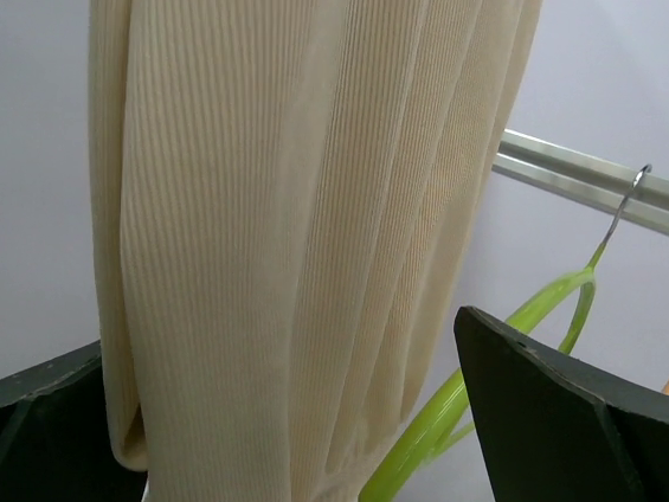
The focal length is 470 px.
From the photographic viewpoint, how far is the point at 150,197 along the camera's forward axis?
76mm

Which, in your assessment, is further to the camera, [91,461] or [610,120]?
[610,120]

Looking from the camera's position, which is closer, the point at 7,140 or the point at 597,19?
the point at 7,140

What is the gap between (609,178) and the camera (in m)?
0.317

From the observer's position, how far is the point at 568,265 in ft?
2.005

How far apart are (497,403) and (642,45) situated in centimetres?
67.7

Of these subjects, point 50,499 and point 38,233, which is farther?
point 38,233

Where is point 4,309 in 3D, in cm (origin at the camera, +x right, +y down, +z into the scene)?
(-31.4, 5.6, 43.1)

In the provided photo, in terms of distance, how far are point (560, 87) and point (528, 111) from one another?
0.168 ft

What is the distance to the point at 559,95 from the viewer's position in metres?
0.656

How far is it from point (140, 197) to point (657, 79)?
2.313ft

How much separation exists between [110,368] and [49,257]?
423mm

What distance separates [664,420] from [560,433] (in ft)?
0.082

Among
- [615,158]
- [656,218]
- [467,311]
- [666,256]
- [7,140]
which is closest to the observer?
[467,311]

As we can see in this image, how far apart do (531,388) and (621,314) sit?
1.846 feet

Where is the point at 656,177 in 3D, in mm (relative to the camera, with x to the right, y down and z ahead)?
(208, -48, 299)

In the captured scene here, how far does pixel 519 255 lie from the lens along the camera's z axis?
0.651 m

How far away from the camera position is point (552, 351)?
107 mm

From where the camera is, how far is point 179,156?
7.6 centimetres

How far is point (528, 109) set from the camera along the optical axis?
2.229 ft

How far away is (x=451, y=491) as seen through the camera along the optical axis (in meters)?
0.647

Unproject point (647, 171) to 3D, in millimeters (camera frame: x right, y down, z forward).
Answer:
(207, -53, 308)

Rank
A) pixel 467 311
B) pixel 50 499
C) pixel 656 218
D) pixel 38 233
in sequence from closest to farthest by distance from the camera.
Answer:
pixel 50 499 → pixel 467 311 → pixel 656 218 → pixel 38 233
